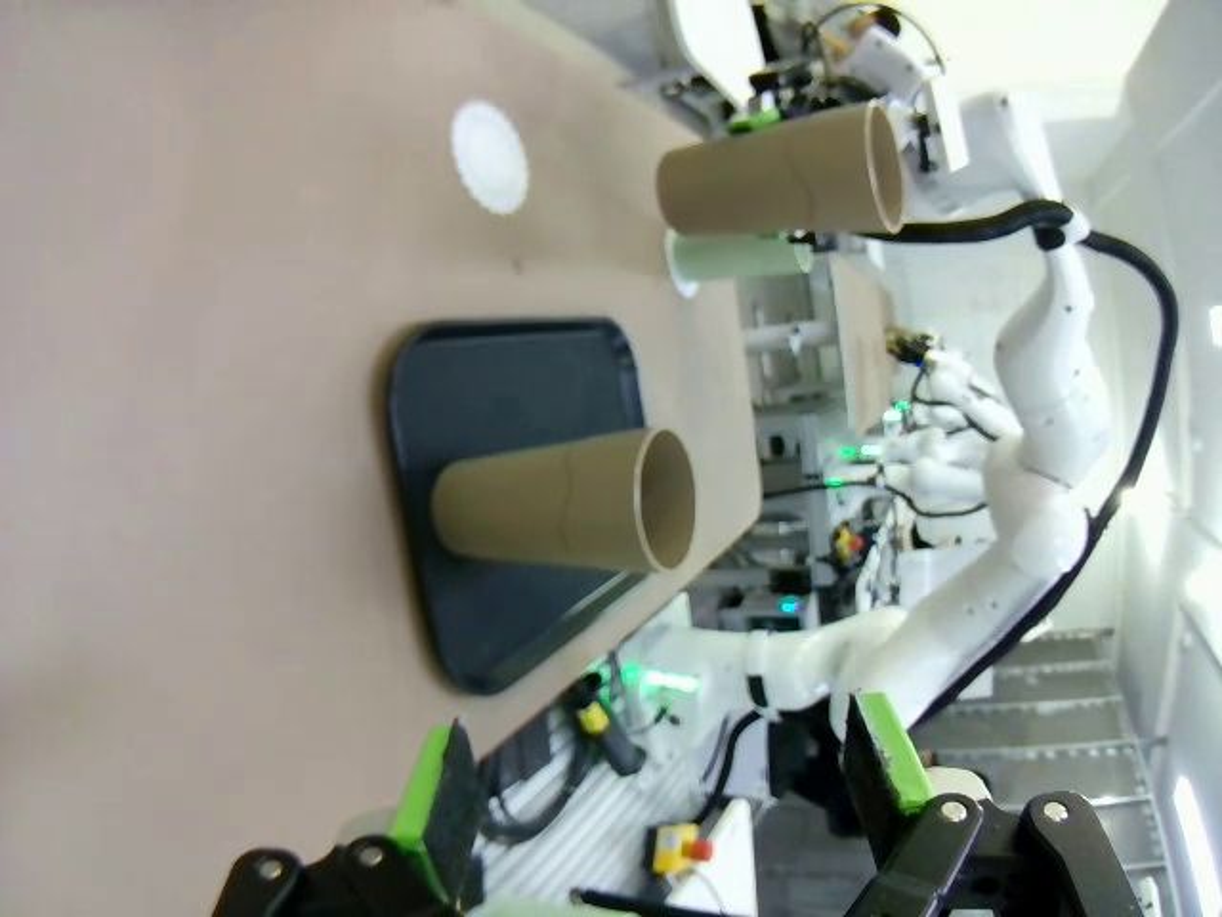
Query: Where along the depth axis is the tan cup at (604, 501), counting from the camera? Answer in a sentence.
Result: The camera is separated from the tan cup at (604, 501) by 37.1 cm.
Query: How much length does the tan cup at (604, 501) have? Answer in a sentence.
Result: Measured along its longest side, the tan cup at (604, 501) is about 16.8 cm.
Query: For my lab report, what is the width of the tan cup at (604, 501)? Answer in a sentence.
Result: In reality, the tan cup at (604, 501) is 7.0 cm wide.
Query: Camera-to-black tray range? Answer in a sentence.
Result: The black tray is at a depth of 50.0 cm.
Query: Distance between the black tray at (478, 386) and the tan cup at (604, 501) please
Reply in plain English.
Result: Straight-line distance, the black tray at (478, 386) to the tan cup at (604, 501): 17.7 cm.
